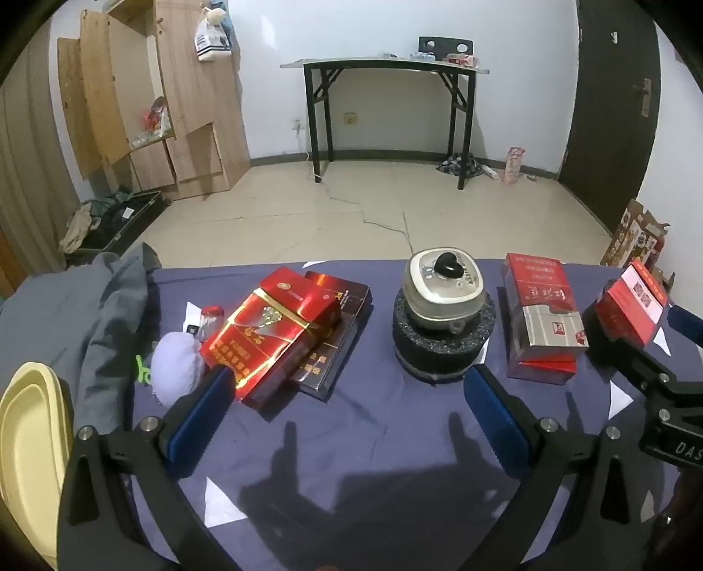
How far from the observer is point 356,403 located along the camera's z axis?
190 mm

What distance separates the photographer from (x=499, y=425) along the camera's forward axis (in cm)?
7.6

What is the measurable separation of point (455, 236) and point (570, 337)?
3.191 ft

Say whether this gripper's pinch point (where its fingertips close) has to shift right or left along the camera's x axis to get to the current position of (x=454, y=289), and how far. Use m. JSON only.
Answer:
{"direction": "right", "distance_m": 0.059}

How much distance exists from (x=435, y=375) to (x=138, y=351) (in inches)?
11.02

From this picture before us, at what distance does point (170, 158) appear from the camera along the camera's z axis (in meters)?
1.287

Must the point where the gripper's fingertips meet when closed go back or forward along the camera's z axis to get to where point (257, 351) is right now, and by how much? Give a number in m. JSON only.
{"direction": "forward", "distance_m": 0.037}

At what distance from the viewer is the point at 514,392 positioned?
182 millimetres

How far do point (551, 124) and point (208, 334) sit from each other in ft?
7.330

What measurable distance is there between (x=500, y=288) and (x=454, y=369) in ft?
0.402

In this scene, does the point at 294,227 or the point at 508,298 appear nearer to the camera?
the point at 508,298

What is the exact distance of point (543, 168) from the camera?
60.12 inches

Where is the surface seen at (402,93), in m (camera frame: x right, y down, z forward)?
(0.320, -1.207, 1.319)

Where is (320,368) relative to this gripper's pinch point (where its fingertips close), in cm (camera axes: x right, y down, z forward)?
(-2.0, 1.8, 5.2)

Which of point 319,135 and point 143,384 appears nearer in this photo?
point 143,384

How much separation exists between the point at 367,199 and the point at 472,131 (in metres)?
0.967

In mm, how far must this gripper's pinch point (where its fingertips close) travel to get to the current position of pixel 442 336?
67

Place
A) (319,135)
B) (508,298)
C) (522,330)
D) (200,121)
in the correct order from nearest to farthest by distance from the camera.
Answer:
(522,330) < (508,298) < (200,121) < (319,135)

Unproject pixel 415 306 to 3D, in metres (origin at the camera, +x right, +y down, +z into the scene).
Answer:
(0.038, 0.009, 0.156)

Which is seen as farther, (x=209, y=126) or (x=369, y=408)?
(x=209, y=126)

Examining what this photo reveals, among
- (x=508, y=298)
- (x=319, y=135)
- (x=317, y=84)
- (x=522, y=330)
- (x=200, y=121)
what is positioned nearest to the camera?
(x=522, y=330)

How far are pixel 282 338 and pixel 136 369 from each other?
17.8cm

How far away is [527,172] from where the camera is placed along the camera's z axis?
1.561m

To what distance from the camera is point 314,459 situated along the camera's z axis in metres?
0.164

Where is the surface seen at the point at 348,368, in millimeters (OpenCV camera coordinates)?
(-1, 60, 209)

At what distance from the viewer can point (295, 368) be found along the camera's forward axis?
0.180 metres

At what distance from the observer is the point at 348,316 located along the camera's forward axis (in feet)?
0.677
